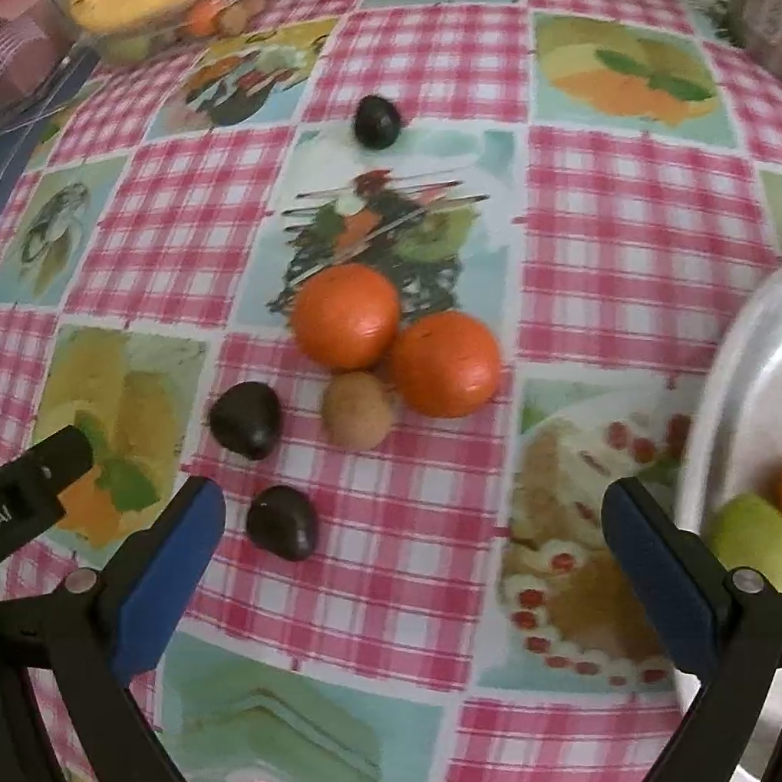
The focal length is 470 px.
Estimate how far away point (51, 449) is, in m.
0.128
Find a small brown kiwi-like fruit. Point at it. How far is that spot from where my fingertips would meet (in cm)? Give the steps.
Where the fingertips would meet: at (414, 479), depth ≈ 12.9 cm
Small brown kiwi-like fruit: at (358, 416), depth ≈ 15.2 cm
Ahead = object depth - fingertip depth = 15.2 - 12.9 = 2.3 cm
Right of the fingertips ≈ -1.8 cm
Down from the fingertips ≈ -1.5 cm
Distance = √(ahead² + right² + down²) = √(2.3² + (-1.8)² + (-1.5)²) = 3.3 cm
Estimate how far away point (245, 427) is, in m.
0.157
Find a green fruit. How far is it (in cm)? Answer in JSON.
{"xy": [747, 533], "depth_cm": 11.0}
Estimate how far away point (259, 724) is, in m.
0.133
